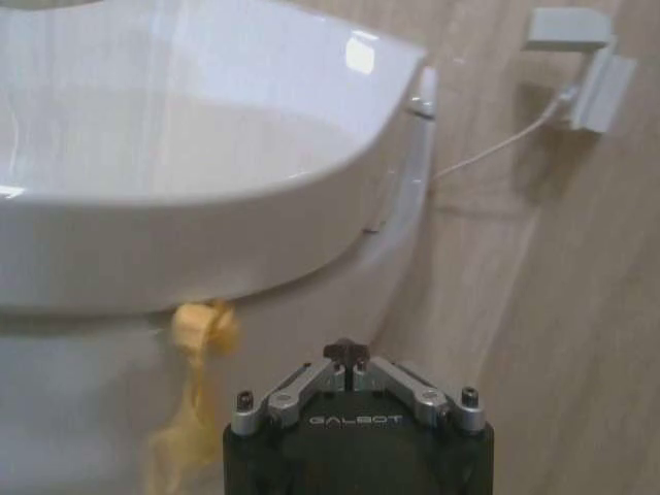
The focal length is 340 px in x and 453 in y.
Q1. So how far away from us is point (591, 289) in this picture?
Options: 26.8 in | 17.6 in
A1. 17.6 in

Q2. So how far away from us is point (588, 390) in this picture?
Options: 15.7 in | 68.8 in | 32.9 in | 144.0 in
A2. 15.7 in

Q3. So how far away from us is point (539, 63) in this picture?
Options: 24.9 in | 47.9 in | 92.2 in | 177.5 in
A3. 24.9 in

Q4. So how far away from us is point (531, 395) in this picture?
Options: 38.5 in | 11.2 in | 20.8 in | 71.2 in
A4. 20.8 in

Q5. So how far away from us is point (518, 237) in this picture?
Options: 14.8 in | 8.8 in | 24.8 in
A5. 24.8 in

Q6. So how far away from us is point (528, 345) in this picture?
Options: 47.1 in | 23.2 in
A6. 23.2 in

